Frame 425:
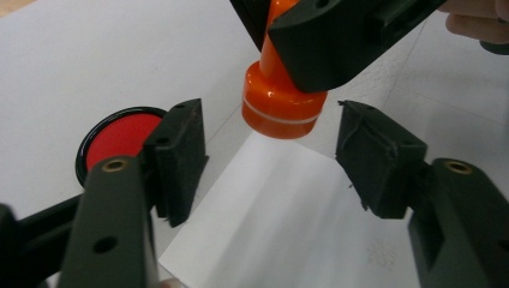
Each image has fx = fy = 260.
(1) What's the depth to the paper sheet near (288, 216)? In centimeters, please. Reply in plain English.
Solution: It's roughly 14.9 centimetres from the lens.
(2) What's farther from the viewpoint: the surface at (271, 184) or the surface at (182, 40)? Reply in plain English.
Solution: The surface at (182, 40), by depth.
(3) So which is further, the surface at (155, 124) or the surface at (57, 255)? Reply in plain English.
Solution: Looks like the surface at (155, 124).
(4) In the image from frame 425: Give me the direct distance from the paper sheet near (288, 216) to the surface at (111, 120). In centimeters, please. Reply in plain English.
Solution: Around 13.4 centimetres.
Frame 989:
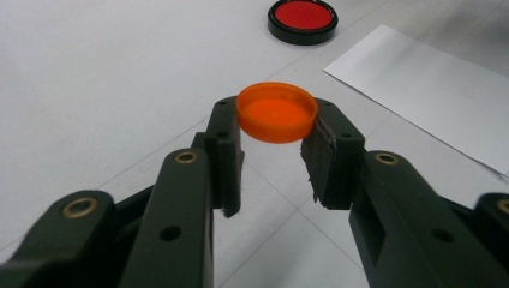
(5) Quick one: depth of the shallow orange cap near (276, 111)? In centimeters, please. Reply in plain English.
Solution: It's 10.9 centimetres away.
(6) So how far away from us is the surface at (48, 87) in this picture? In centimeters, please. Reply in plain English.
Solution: The depth is 20.8 centimetres.
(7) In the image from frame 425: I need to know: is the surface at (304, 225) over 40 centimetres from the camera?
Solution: No
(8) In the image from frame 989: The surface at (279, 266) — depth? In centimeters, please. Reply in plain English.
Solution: The surface at (279, 266) sits about 13.6 centimetres away.
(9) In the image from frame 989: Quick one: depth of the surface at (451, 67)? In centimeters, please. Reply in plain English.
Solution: I'd estimate 23.3 centimetres.
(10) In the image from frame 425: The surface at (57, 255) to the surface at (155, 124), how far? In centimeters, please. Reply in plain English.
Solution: The distance is about 12.0 centimetres.
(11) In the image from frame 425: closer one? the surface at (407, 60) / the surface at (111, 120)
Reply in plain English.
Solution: The surface at (111, 120) is the nearer one.
